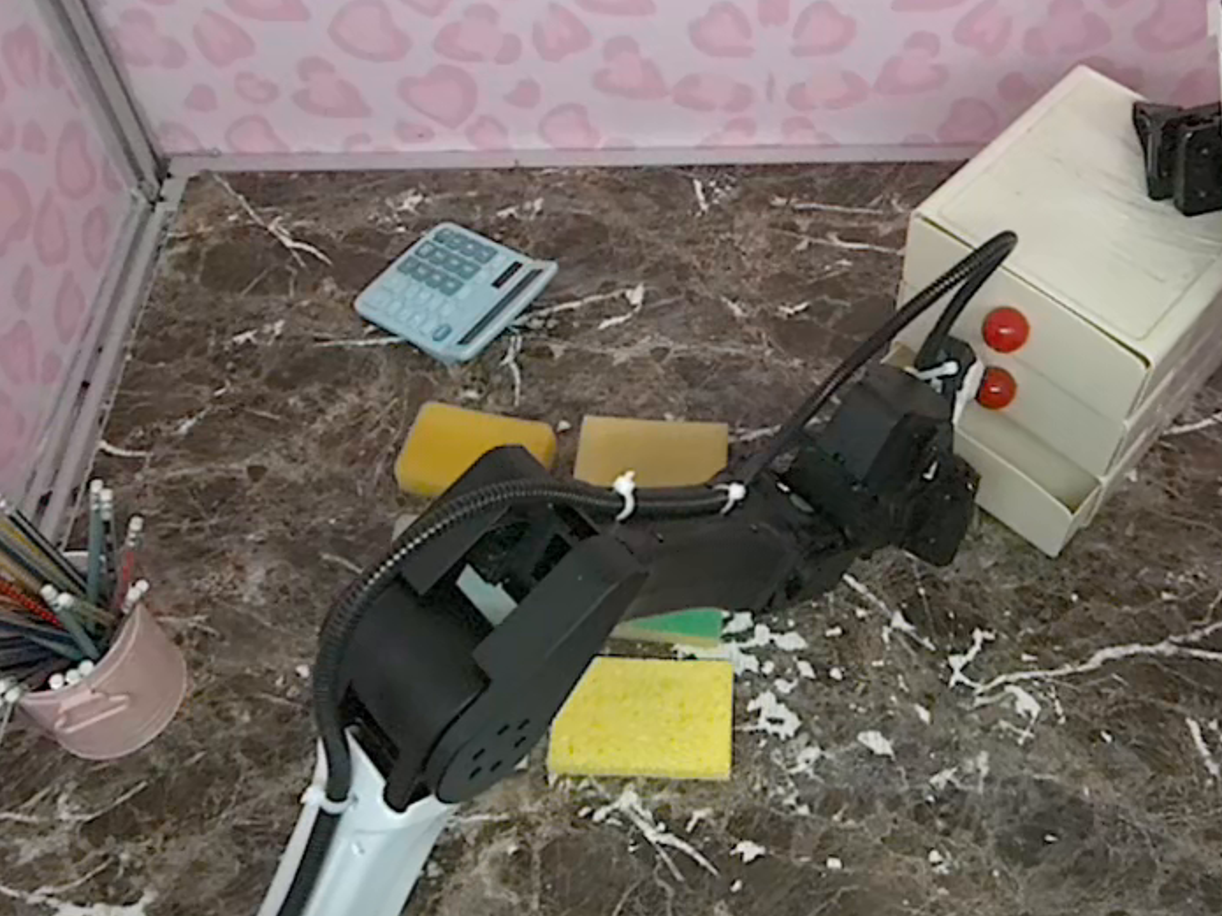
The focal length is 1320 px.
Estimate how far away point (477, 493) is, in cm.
57.7
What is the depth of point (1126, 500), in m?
1.00
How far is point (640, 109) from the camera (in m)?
1.24
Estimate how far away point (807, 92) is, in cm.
121.6
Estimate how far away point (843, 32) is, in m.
1.17
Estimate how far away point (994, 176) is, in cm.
91.5
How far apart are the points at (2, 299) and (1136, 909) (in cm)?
94.5
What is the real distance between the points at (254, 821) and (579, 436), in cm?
34.6
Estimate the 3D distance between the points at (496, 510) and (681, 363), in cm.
52.0
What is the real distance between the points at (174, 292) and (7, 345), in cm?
13.7
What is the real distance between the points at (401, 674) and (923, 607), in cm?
49.5
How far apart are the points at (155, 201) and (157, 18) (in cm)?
18.6
